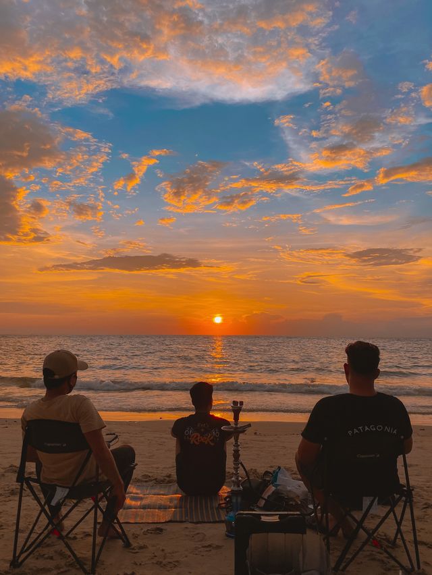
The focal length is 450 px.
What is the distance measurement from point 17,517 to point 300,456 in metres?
2.21

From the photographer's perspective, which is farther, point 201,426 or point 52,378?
point 201,426

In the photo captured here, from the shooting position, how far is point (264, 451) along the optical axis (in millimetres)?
8117

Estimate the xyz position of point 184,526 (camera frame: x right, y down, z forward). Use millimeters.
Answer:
(-305, 2323, 4340)

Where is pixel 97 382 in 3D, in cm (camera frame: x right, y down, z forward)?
(-594, 476, 2242)

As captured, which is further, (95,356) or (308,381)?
(95,356)

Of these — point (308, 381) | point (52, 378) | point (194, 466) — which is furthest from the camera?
point (308, 381)

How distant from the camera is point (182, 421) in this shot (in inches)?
188

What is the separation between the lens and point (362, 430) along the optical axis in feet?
10.6

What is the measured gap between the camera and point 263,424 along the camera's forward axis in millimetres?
11844

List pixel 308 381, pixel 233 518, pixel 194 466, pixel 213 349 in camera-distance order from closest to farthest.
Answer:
pixel 233 518 < pixel 194 466 < pixel 308 381 < pixel 213 349

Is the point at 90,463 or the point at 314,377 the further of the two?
the point at 314,377

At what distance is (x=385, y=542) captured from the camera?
399 centimetres

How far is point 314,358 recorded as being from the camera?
44.3 m

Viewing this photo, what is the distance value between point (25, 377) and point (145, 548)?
930 inches

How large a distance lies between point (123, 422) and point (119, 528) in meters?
7.65

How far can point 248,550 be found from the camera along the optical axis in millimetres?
2822

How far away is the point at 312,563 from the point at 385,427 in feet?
3.43

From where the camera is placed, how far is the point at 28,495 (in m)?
5.28

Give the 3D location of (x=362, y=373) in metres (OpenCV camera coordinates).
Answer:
(1.10, 0.65, 3.36)

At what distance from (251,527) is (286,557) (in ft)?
1.09

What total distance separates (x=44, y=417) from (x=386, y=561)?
2.96 meters

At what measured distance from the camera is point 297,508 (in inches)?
163
